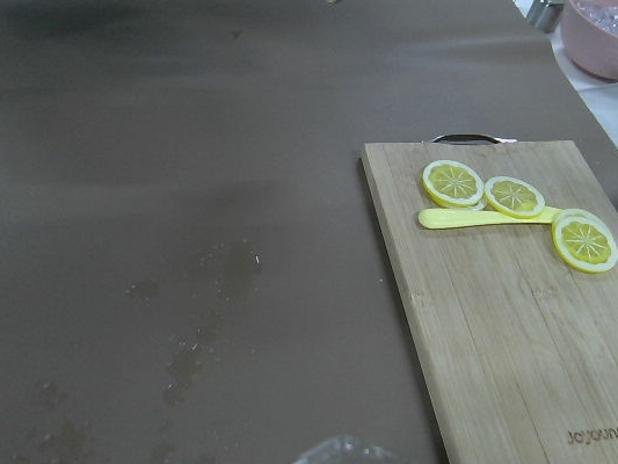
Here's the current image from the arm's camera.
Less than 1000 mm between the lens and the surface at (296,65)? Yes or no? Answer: yes
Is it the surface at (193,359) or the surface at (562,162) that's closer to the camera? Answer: surface at (193,359)
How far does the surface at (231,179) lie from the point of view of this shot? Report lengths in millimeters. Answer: 514
